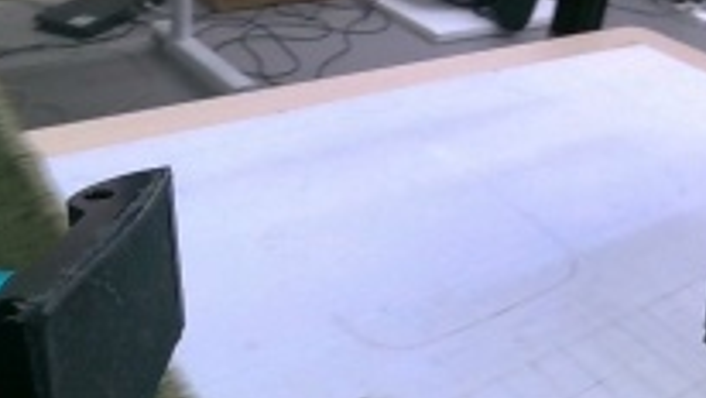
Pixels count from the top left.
**So how far away from us is point (317, 211) in this picture?**
It's about 16.8 inches away.

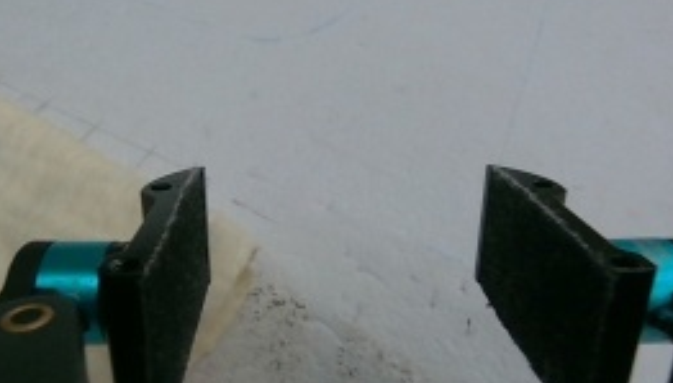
**So how far away from us is point (366, 65) in this picture?**
It's about 7.9 inches away.

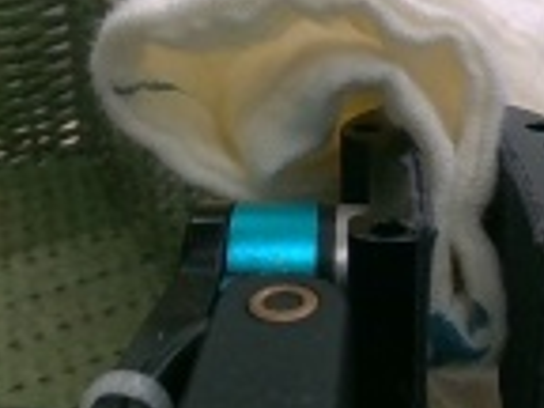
**So how far away from us is point (353, 285) in this picture?**
It's about 3.2 inches away.

